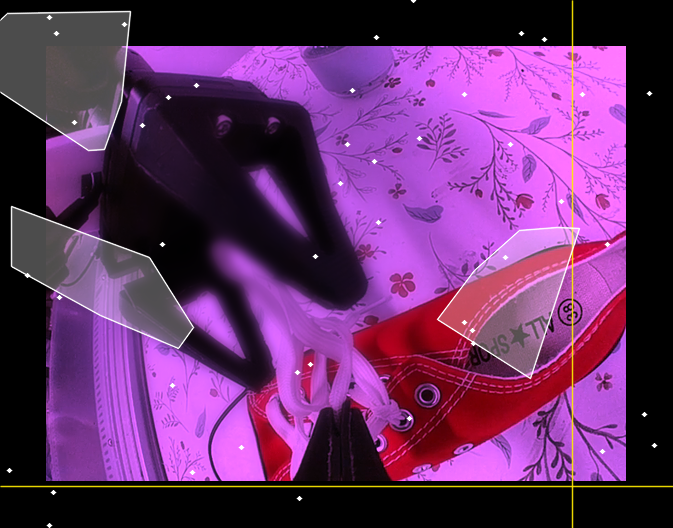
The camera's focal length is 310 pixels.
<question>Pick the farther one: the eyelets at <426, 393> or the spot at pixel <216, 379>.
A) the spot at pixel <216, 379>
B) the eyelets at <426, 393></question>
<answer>A</answer>
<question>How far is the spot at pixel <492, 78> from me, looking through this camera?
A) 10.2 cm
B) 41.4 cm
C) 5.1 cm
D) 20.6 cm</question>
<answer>D</answer>
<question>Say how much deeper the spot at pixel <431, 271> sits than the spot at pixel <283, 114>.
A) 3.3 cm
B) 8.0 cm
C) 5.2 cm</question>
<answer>B</answer>
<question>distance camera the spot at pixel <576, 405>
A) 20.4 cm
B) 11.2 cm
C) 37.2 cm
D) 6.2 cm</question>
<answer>B</answer>
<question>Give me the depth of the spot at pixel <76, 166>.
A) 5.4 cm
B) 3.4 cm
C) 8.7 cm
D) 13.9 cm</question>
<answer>C</answer>
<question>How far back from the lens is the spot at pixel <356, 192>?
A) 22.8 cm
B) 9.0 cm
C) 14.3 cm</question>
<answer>A</answer>
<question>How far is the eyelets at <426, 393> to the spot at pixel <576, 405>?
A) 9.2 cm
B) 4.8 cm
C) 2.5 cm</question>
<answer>A</answer>
